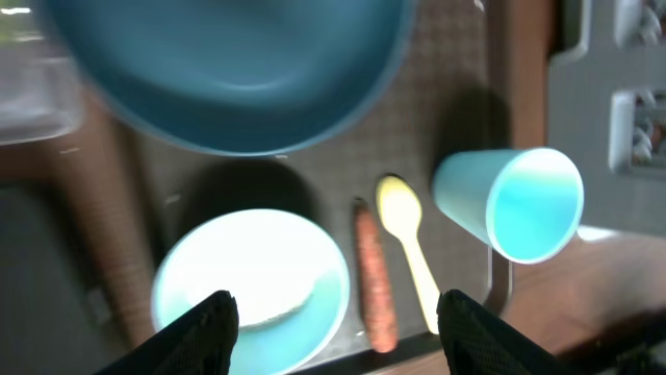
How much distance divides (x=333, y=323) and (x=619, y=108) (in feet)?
0.886

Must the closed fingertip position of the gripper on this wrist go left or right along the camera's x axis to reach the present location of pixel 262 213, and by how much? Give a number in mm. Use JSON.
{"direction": "left", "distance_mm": 44}

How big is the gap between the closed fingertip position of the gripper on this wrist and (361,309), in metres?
0.212

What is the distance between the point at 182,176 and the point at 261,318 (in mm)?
122

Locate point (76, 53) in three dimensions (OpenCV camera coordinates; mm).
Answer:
(-134, -70, 173)

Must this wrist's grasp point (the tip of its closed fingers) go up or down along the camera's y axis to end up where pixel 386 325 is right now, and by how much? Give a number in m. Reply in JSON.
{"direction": "down", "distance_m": 0.077}

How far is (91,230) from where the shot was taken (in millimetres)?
225

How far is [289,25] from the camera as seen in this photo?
23.5 cm

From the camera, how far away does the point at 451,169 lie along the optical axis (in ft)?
0.884

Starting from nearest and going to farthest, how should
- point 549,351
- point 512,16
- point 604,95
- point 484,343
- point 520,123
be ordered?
point 484,343, point 604,95, point 512,16, point 520,123, point 549,351

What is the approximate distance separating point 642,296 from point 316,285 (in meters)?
0.405

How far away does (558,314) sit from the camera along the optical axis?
14.34 inches

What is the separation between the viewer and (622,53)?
0.805 ft

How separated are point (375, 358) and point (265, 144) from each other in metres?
0.216

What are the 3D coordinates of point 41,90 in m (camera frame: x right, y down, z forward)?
(-0.179, -0.059, 0.203)

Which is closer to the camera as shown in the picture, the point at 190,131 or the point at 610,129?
the point at 190,131

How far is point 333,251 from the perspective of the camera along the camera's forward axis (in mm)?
226

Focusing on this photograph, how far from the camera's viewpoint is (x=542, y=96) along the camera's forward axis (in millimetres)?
308

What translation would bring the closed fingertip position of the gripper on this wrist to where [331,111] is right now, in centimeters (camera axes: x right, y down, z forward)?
(-0.2, -8.3, 12.4)

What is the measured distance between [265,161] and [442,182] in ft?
0.465

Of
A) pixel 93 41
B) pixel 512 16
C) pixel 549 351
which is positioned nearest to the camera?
pixel 93 41

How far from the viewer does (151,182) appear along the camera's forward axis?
230mm

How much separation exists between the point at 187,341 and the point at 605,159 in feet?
1.068

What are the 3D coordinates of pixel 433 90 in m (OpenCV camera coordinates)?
(0.079, -0.080, 0.275)

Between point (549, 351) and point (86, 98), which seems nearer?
point (86, 98)

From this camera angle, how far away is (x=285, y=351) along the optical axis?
0.245m

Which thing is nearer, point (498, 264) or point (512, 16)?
point (512, 16)
